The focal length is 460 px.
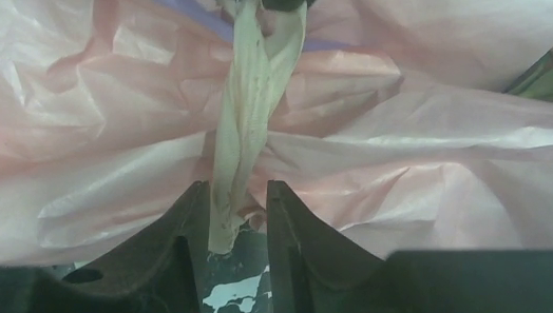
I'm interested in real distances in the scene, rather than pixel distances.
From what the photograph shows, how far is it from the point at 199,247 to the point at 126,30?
113 mm

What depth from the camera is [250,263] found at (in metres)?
0.236

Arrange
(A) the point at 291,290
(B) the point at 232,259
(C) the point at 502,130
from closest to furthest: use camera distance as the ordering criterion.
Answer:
1. (A) the point at 291,290
2. (C) the point at 502,130
3. (B) the point at 232,259

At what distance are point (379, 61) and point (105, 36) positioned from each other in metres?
0.116

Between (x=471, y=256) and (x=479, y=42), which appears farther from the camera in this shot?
(x=479, y=42)

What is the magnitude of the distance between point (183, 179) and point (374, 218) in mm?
72

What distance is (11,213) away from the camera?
15.4 centimetres

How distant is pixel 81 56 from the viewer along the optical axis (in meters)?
0.191

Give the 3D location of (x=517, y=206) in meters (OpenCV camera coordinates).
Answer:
(0.087, 0.018, 0.172)

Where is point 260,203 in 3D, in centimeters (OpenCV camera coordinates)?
(-0.6, 1.7, 16.8)

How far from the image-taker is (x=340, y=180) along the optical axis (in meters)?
0.172

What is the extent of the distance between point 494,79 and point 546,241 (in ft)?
0.240

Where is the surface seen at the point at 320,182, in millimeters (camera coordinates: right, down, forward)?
(16, 9, 171)

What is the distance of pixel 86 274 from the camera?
0.235ft

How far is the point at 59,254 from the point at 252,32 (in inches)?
4.04

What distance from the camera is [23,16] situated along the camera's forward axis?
0.599 feet

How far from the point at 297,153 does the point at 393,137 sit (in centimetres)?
3.3

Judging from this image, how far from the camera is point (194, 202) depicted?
0.388ft

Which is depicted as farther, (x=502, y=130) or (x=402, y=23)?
(x=402, y=23)

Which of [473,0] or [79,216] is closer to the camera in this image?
[79,216]

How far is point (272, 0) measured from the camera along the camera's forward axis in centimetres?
14.7

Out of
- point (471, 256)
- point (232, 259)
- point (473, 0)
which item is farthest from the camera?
point (232, 259)

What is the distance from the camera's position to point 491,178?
0.569 ft
